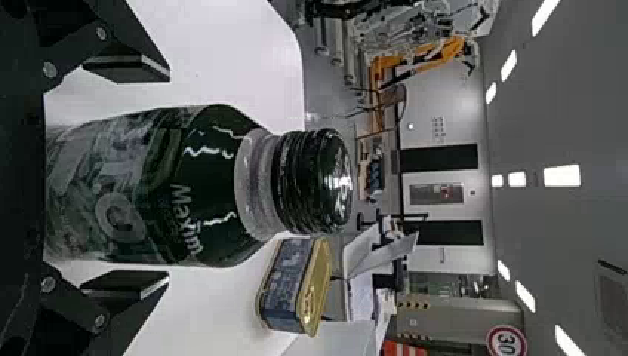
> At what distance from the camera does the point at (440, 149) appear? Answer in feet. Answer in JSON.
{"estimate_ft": 26.6}
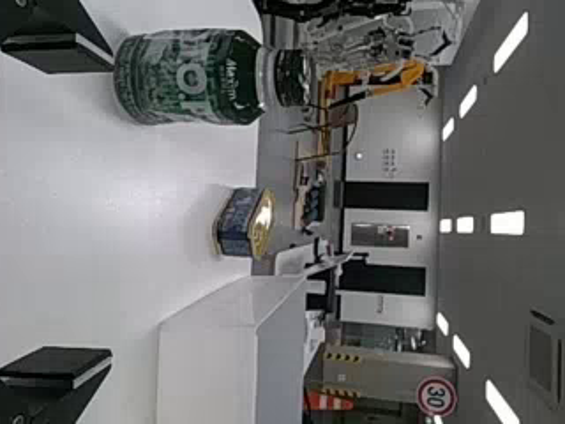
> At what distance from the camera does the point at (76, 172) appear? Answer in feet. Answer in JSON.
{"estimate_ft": 0.8}
